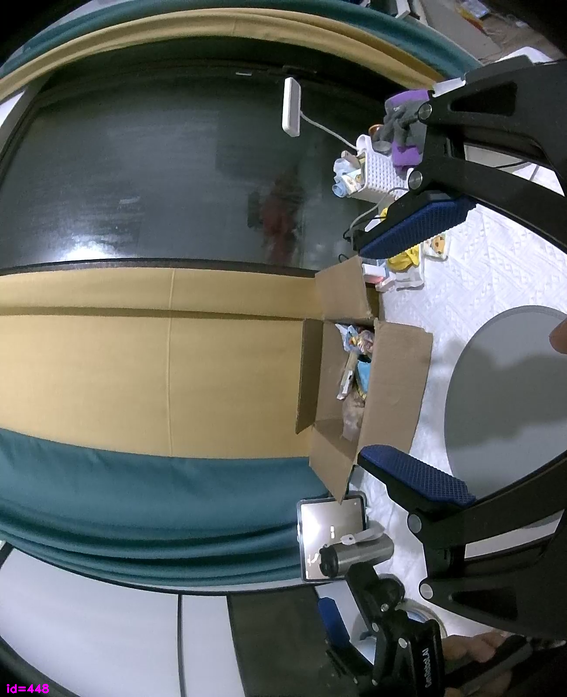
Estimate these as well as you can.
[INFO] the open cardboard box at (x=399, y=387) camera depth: 17.3 inches
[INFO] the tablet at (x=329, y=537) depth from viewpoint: 22.2 inches
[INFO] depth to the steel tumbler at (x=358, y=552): 17.1 inches
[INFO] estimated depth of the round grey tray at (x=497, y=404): 11.7 inches
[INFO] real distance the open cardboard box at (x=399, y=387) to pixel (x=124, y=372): 22.0 inches
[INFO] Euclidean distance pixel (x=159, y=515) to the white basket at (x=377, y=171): 37.1 inches
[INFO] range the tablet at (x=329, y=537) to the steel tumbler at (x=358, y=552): 5.7 inches
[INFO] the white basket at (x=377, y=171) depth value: 17.9 inches
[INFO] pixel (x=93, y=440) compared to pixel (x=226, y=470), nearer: Pixel (x=93, y=440)
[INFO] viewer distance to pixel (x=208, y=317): 23.0 inches
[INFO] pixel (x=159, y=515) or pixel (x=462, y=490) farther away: Pixel (x=159, y=515)
